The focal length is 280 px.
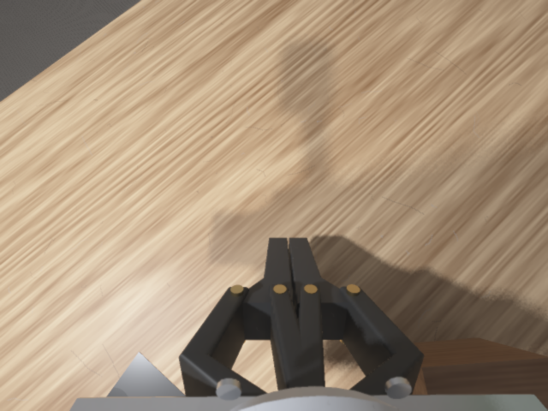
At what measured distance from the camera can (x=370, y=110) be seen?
188 millimetres

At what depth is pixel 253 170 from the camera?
18.4 cm

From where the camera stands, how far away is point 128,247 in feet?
0.585

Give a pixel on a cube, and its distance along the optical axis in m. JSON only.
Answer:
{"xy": [480, 369], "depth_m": 0.101}

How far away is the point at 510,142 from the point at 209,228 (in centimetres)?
19.3

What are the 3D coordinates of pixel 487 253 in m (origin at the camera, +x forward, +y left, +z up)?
(0.154, -0.118, -0.026)

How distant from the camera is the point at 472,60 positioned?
0.624ft

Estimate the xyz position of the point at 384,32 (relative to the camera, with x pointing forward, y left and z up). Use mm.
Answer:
(205, -81, 128)

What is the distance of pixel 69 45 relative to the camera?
4.561 feet

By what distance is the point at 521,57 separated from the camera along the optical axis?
0.612 ft

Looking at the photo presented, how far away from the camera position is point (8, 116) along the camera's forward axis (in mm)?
222

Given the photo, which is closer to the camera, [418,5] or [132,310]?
[132,310]

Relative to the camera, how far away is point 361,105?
0.189m

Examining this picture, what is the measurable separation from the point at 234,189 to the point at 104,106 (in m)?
0.128

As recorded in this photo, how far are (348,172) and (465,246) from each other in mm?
77

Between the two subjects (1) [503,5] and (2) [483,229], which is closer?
(2) [483,229]

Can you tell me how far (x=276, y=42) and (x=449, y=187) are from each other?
0.161m

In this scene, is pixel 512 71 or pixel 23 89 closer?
pixel 512 71
